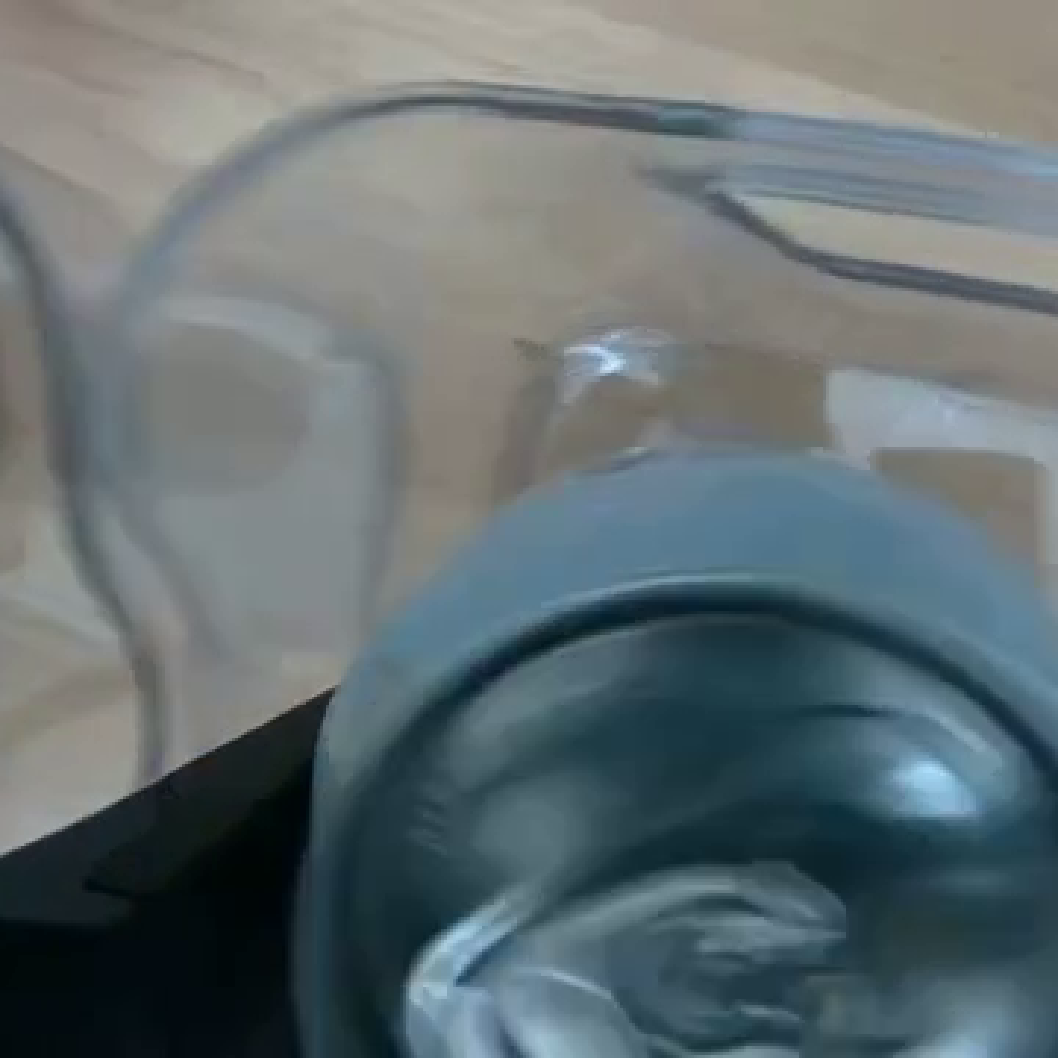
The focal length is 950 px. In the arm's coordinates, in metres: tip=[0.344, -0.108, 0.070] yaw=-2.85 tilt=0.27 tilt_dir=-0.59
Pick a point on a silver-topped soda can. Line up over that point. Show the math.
Silver-topped soda can: at (724, 780)
Going straight down, the gripper lands at: (707, 696)
Error right in the image ≈ 0.004 m
Error up in the image ≈ 0.007 m, ignoring height (the point only appears below the landing spot because of the viewpoint)
Image right, in the arm's axes = (cos(yaw), sin(yaw)) = (cos(-2.85), sin(-2.85)) = (-0.958, -0.287)
Image up, in the arm's axes = (-sin(yaw), cos(yaw)) = (0.287, -0.958)
Move = error right × image right + error up × image up = 0.004 × (-0.958, -0.287) + 0.007 × (0.287, -0.958) = (-0.002, -0.008) m
Goal = tip + move = (0.344, -0.108) + (-0.002, -0.008) = (0.342, -0.116) m
Distance to move = √((-0.002)² + (-0.008)²) = 0.008 m
Lined up before the move (within 0.02 m)? 0.008 < 0.02, so yes
